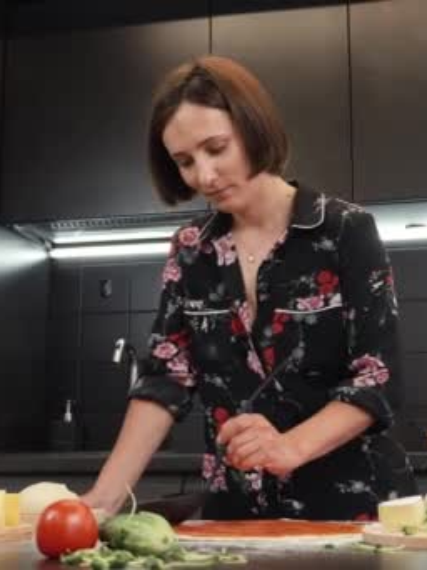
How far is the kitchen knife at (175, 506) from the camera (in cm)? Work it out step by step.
Edge pixels: (137, 510), (206, 497)
Real size parallel to the image plane ≈ 8.9 cm
Size in pixels = √((206 − 137)² + (510 − 497)²) = 70 px
Focal length ≈ 940 px
Distance = focal length × real size ÷ size in pixels = 940 × 8.9 ÷ 70 = 119.5 cm
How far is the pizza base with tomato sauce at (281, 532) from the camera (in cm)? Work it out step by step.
Edge pixels: (176, 530), (361, 534)
Real size parallel to the image plane ≈ 18.9 cm
Size in pixels = √((361 − 176)² + (534 − 530)²) = 185 px
Distance = focal length × real size ÷ size in pixels = 940 × 18.9 ÷ 185 = 96.0 cm
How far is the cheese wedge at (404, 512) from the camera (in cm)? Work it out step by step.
Edge pixels: (377, 514), (426, 514)
Real size parallel to the image plane ≈ 4.6 cm
Size in pixels = 426 − 377 = 49 px
Distance = focal length × real size ÷ size in pixels = 940 × 4.6 ÷ 49 = 88.2 cm
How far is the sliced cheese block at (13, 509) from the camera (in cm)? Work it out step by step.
Edge pixels: (12, 492), (12, 526)
Real size parallel to the image plane ≈ 3.5 cm
Size in pixels = 526 − 492 = 34 px
Distance = focal length × real size ÷ size in pixels = 940 × 3.5 ÷ 34 = 96.8 cm
